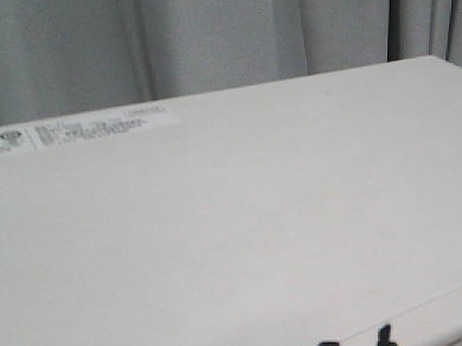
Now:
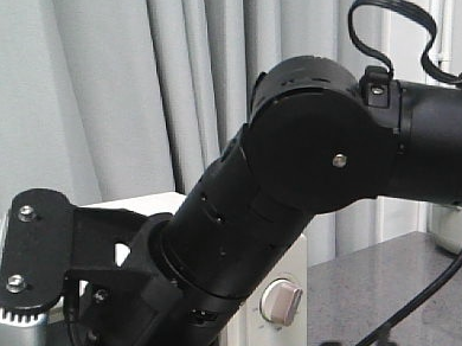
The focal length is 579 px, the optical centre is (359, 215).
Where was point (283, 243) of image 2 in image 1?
moved
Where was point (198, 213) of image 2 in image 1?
moved
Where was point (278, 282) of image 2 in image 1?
out of view
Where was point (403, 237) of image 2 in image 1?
out of view
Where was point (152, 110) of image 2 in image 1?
out of view
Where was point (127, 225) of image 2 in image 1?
moved
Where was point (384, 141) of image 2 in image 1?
moved
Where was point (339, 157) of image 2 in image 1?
out of view
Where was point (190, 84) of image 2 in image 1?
out of view
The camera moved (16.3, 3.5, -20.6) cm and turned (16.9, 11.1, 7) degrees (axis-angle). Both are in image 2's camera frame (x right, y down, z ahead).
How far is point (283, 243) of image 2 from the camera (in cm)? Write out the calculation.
Match in image 1: it moved, so can't triangulate
Depth ≈ 28.2 cm
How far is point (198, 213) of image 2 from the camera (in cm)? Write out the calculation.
Match in image 1: it moved, so can't triangulate
Depth ≈ 26.9 cm
